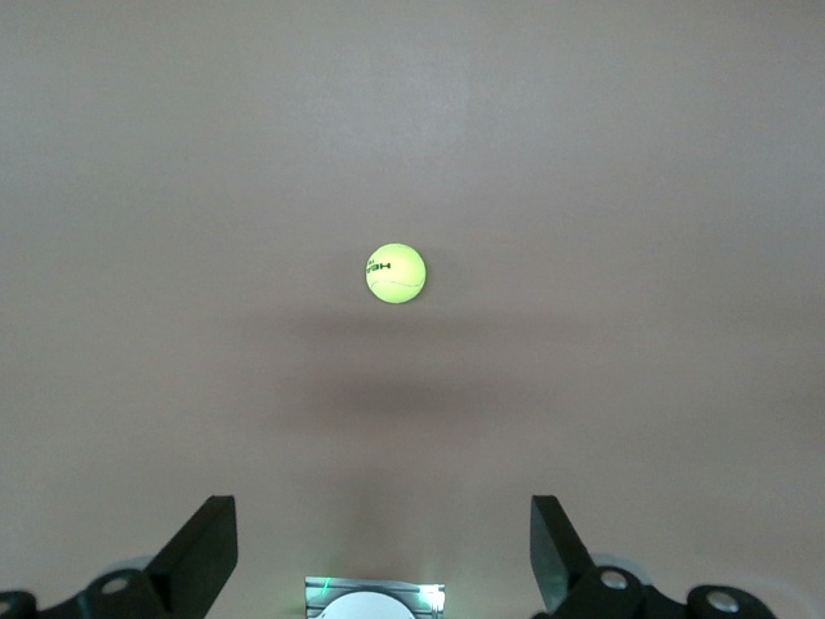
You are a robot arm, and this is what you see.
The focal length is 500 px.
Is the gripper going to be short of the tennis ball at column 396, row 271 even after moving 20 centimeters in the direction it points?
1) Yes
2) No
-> 1)
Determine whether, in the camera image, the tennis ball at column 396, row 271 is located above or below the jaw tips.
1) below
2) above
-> 2)
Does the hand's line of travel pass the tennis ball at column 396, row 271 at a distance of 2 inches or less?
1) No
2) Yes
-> 1)
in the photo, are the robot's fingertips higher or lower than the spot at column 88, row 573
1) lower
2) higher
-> 2)
